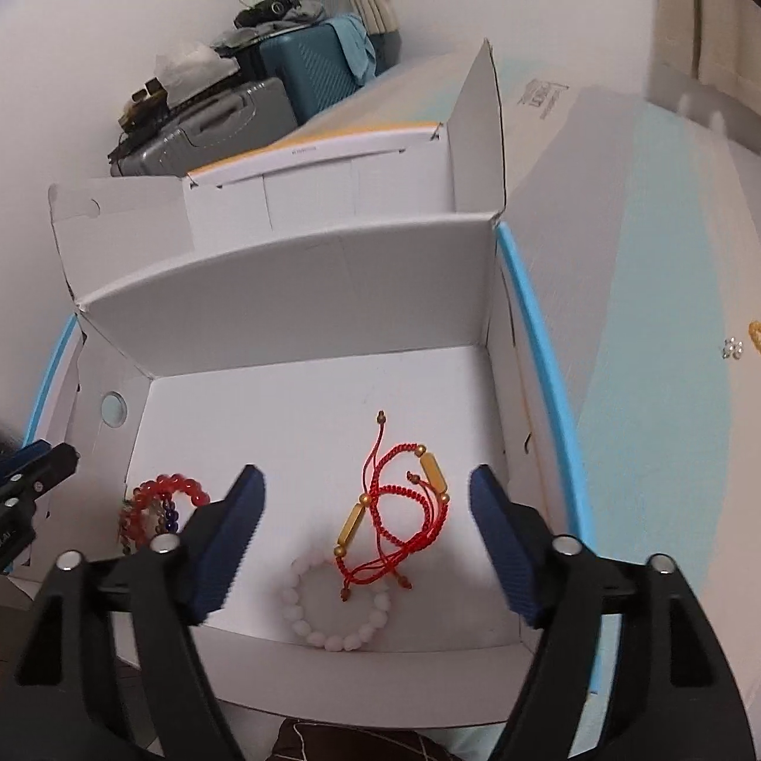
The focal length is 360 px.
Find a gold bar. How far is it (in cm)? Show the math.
Location: (427, 460)
Edge pixels: (424, 453), (442, 494)
Apparent span = √((442 - 424)² + (494 - 453)²) = 45 px
True span ≈ 2.9 cm
Distance = focal length · true span / apparent span = 360 · 2.9 / 45 = 23.2 cm
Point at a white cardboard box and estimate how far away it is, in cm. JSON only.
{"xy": [317, 281], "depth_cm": 22.6}
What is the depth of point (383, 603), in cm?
19.3
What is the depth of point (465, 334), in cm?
26.6
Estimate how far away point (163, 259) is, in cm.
35.3
